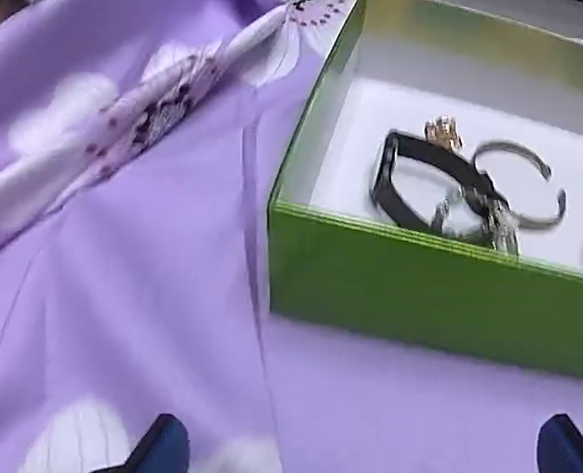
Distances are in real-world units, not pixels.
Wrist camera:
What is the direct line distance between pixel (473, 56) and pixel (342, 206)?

Approx. 14.3 cm.

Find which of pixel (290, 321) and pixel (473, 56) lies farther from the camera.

Pixel (473, 56).

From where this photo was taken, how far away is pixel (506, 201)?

Approx. 26.0 cm.

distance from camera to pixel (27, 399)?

Approx. 19.6 cm.

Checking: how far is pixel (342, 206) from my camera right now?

Approx. 27.4 cm.

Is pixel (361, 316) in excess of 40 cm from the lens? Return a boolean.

False

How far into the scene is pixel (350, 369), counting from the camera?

Approx. 21.7 cm.

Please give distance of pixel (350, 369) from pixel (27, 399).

Approx. 14.3 cm.

